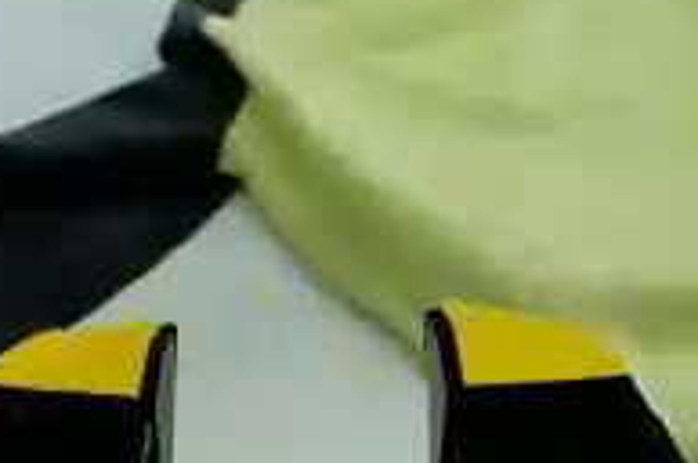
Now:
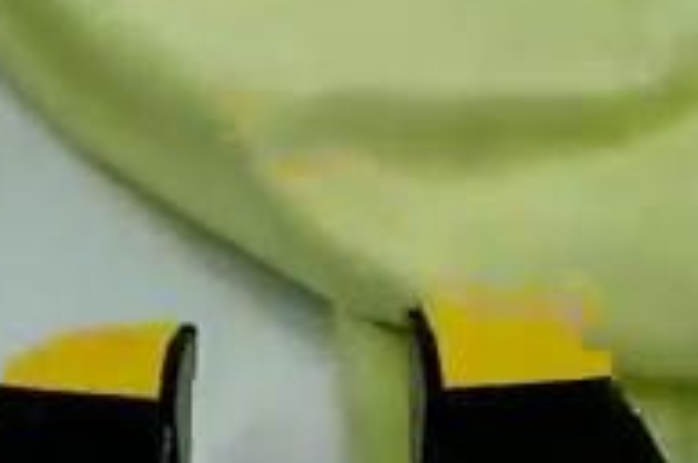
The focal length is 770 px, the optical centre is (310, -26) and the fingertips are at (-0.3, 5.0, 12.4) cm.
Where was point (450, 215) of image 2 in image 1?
[672, 380]
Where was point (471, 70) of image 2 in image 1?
[694, 261]
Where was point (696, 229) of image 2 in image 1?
out of view
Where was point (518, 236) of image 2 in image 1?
out of view
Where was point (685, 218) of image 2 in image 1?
out of view
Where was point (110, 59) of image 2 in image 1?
[407, 246]
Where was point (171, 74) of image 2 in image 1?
[467, 265]
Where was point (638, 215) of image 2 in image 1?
out of view
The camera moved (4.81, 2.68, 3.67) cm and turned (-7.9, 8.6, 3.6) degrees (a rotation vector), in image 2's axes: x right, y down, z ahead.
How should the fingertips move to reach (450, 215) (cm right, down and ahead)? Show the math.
Match in image 1: (672, 380)
Lens distortion: too large to triangulate
Depth ≈ 16.0 cm
Right of the camera ≈ 3.1 cm
Down from the camera ≈ 5.2 cm
Offset = (right, down, depth) − fingertips = (3.1, 5.2, 16.0) − (-0.3, 5.0, 12.4) = (3.4, 0.2, 3.6) cm
Between the fingers? no
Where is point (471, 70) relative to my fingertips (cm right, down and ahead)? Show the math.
Match in image 1: (694, 261)
Lens distortion: too large to triangulate
Depth ≈ 18.6 cm
Right of the camera = (x − centre x) × depth ÷ focal length = (471 − 310) × 18.6 ÷ 770 = 3.9 cm
Down from the camera = (y − centre y) × depth ÷ focal length = (70 − (-26)) × 18.6 ÷ 770 = 2.3 cm
Offset = (right, down, depth) − fingertips = (3.9, 2.3, 18.6) − (-0.3, 5.0, 12.4) = (4.2, -2.7, 6.2) cm
Between the fingers? no
